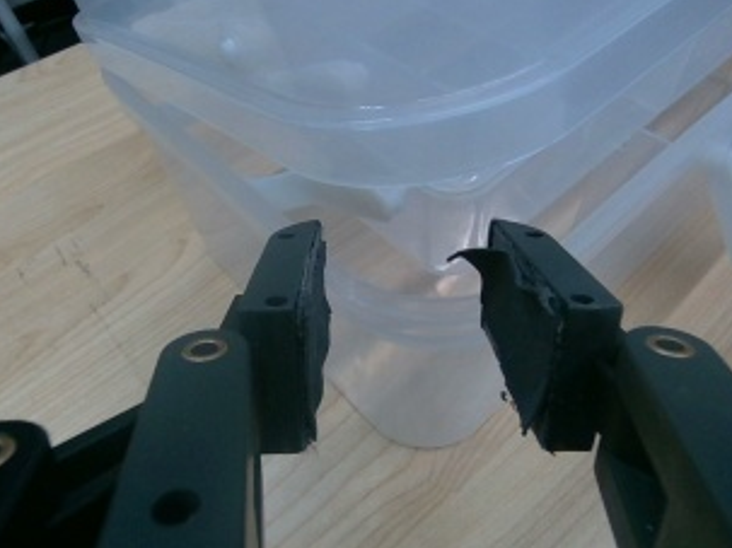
How much is the distance from the spot at pixel (699, 249) to the spot at pixel (428, 525) in mm? Answer: Roughly 183 mm
From the spot at pixel (718, 167), how far is the spot at pixel (687, 259) in mm? Answer: Roughly 92 mm
Estimate the distance between the camera and the spot at pixel (428, 525). Give it in mm. Answer: Roughly 186 mm
Who's farther from the camera here, the spot at pixel (699, 249) or the spot at pixel (629, 445)? Answer: The spot at pixel (699, 249)
Which has the larger distance to the camera, the spot at pixel (491, 505) or the spot at pixel (725, 131)? Answer: The spot at pixel (491, 505)
Check whether the spot at pixel (718, 167) lies at a greater depth than the spot at pixel (687, 259). Answer yes or no. Answer: No
How far off is the spot at pixel (629, 445) from the spot at pixel (491, 505) in mm? Answer: Roughly 128 mm
